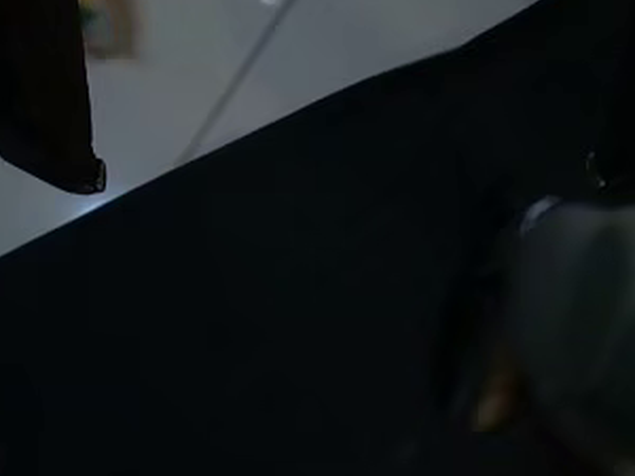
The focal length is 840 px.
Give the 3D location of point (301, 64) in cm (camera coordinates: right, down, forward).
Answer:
(-1.4, -14.4, 70.8)

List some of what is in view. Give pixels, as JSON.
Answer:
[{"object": "black mat", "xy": [233, 474]}]

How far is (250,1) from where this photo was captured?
716 millimetres

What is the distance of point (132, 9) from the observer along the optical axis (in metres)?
0.702

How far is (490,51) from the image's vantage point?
2.366ft

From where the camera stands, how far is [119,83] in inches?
27.09

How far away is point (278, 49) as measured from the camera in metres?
0.709

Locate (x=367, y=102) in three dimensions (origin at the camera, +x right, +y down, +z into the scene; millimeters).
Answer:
(40, -110, 696)

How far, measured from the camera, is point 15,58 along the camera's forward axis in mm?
84

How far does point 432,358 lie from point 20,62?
0.570m

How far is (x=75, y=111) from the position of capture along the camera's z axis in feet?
0.333

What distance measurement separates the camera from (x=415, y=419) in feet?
2.045
